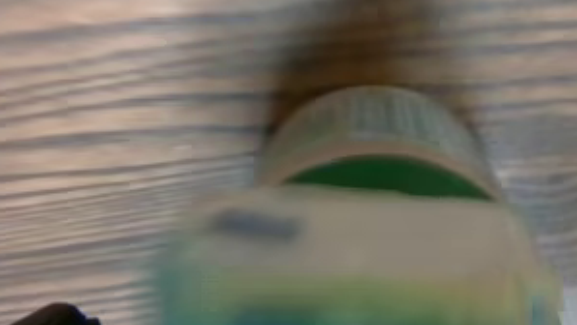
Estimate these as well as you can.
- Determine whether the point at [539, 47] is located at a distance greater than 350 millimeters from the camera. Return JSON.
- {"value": false}
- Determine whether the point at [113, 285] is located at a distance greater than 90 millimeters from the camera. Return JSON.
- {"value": true}
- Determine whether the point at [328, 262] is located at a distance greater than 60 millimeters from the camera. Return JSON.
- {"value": true}
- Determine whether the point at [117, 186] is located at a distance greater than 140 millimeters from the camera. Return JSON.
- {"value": true}
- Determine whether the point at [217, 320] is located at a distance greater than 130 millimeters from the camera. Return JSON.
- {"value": false}
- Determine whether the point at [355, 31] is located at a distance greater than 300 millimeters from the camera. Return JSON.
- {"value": false}
